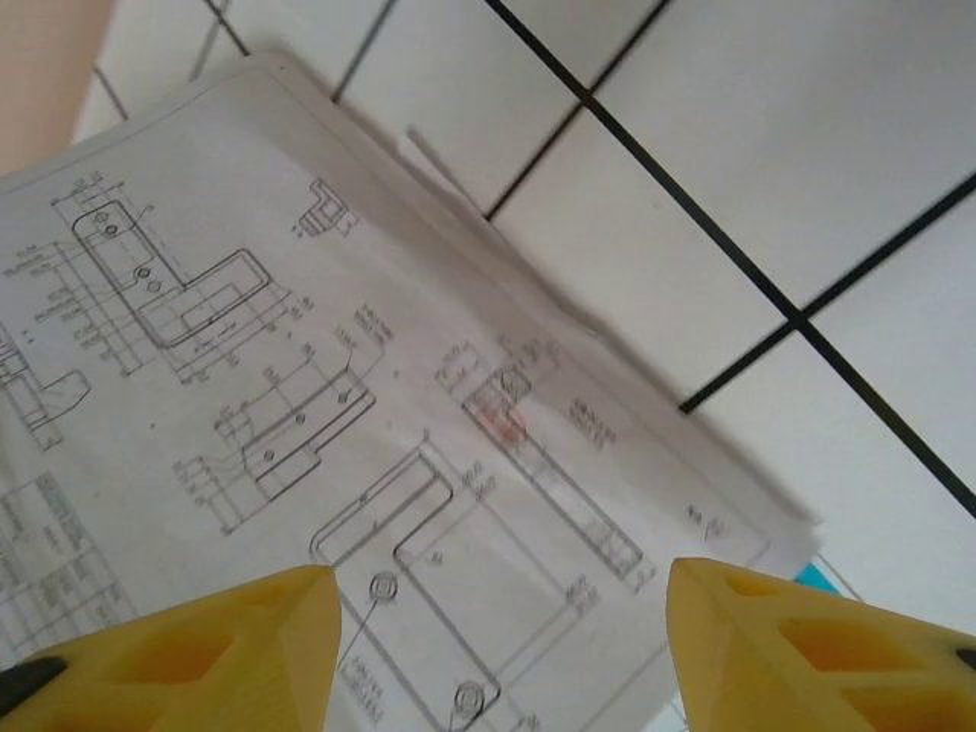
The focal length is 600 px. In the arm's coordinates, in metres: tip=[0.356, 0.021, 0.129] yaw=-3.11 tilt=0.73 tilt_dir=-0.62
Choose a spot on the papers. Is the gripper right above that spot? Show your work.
Papers: at (305, 382)
Where the gripper would land: (714, 463)
Error right in the image ≈ -0.133 m
Error up in the image ≈ 0.026 m
Image right, in the arm's axes = (cos(yaw), sin(yaw)) = (cos(-3.11), sin(-3.11)) = (-1.000, -0.032)
Image up, in the arm's axes = (-sin(yaw), cos(yaw)) = (0.032, -1.000)
Move = error right × image right + error up × image up = -0.133 × (-1.000, -0.032) + 0.026 × (0.032, -1.000) = (0.134, -0.022) m
New position = tip + move = (0.356, 0.021) + (0.134, -0.022) = (0.490, -0.001) m
Length of the move = √(0.134² + (-0.022)²) = 0.136 m
Lined up (within 0.02 m)? 0.136 ≥ 0.02, so no
